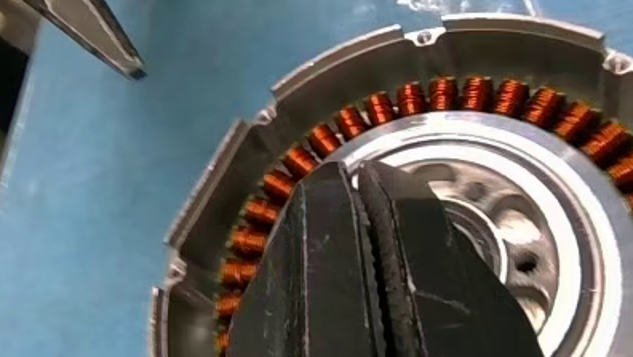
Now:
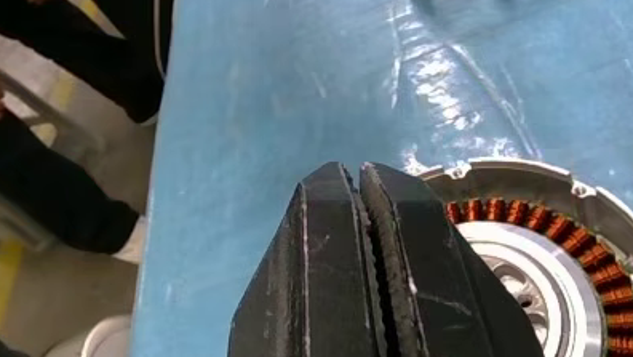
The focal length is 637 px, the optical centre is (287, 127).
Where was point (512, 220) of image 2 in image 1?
[503, 109]
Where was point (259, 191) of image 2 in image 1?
[165, 61]
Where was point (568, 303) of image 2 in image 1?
[591, 240]
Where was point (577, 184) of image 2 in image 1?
[613, 55]
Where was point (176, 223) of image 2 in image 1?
[56, 99]
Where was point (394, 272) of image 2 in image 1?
on the gripper
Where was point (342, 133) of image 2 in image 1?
out of view
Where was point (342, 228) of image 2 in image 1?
on the gripper
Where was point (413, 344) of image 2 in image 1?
on the gripper
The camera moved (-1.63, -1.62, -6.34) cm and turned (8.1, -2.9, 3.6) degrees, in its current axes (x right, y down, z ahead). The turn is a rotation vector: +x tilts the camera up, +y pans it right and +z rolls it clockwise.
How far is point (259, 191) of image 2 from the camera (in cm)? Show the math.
Same point in image 1: (165, 61)
Lens distortion: small
With the camera's turn undone = (165, 61) rotated by (-8.1, 2.9, -3.6) degrees = (198, 158)
Parallax in x = 198 - 259 = -61 px
Pixels from centre = 198 - 287 = -89 px
Depth = (focal length · move right - pixels from centre · move ahead) / parallax = (637 · (-1.63) - (-89) · (-6.34)) / (-61) = (-1038.31 - 564.26) / (-61) = -1602.57 / (-61) = 26.3 cm
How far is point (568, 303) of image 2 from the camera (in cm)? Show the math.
Same point in image 1: (591, 240)
Lens distortion: small
With the camera's turn undone = (591, 240) rotated by (-8.1, 2.9, -3.6) degrees = (653, 318)
Parallax in x = 653 - 568 = 85 px
Pixels from centre = 653 - 287 = 366 px
Depth = (focal length · move right - pixels from centre · move ahead) / parallax = (637 · (-1.63) - 366 · (-6.34)) / 85 = (-1038.31 - (-2320.44)) / 85 = 1282.13 / 85 = 15.1 cm
